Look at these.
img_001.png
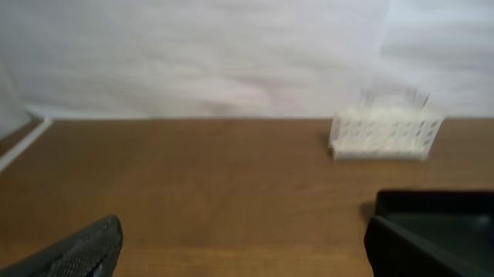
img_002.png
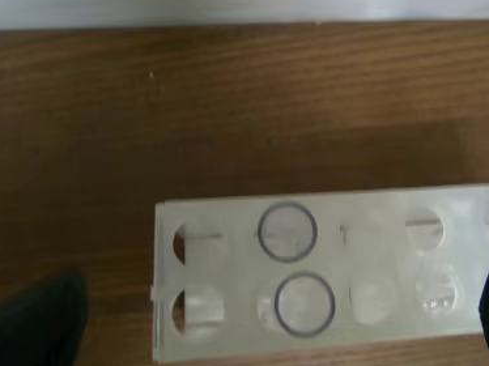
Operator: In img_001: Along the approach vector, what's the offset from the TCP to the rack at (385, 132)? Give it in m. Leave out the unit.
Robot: 0.357
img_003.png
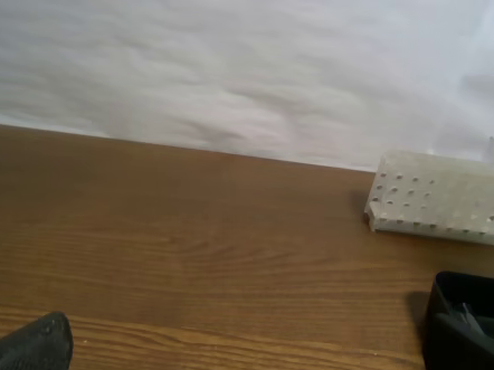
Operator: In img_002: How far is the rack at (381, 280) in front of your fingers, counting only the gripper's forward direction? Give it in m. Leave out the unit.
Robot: 0.047
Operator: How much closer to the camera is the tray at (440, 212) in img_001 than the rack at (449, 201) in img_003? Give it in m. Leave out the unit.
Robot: 0.098
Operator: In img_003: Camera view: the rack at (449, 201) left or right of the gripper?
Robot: right
